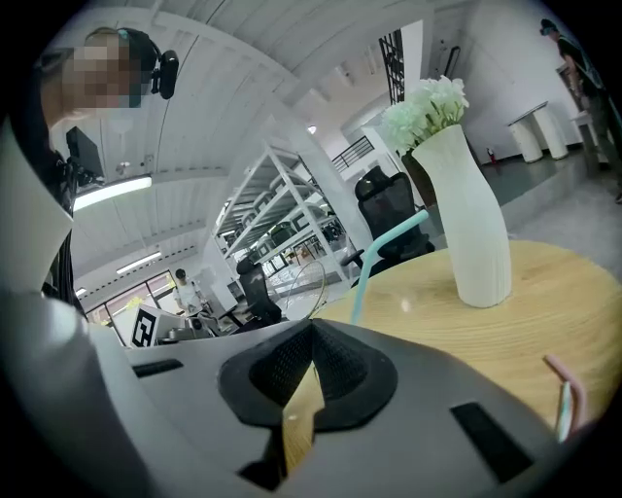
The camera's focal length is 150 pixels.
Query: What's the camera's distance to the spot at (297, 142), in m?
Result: 1.5
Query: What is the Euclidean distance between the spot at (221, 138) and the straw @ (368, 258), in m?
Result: 2.6
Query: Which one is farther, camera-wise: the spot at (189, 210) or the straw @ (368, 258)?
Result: spot at (189, 210)
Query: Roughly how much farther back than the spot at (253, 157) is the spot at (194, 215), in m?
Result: 0.8
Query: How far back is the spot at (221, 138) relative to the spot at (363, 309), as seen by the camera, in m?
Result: 1.3
